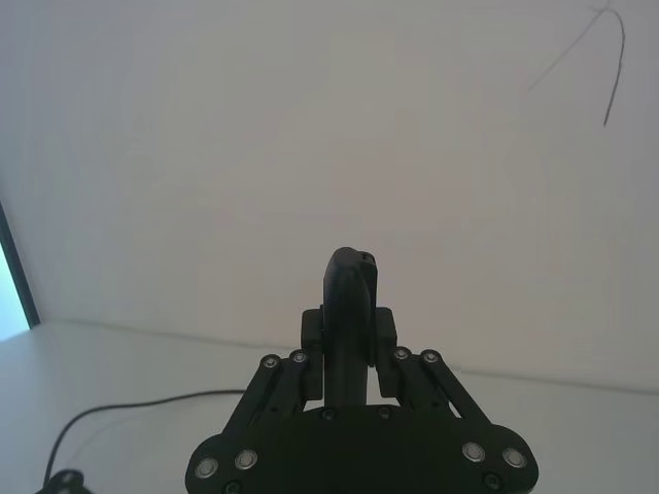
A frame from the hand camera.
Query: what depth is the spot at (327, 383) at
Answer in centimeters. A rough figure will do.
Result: 16
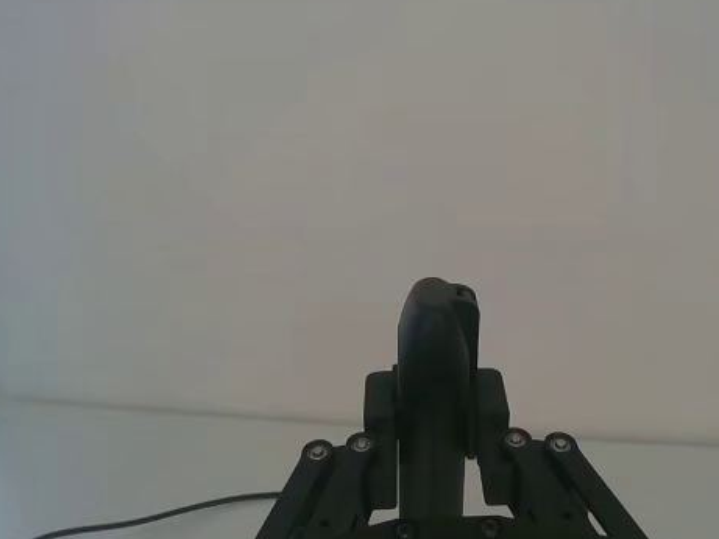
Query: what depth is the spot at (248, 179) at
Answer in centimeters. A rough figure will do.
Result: 58
